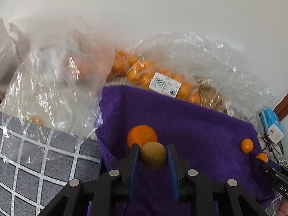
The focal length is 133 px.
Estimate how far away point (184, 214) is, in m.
0.131
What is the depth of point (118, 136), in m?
0.155
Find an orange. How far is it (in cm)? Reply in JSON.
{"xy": [142, 135], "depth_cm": 15.7}
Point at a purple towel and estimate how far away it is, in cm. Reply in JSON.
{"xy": [198, 128], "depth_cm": 23.9}
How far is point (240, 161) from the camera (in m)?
0.220
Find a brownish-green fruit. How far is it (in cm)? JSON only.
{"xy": [153, 155], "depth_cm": 10.8}
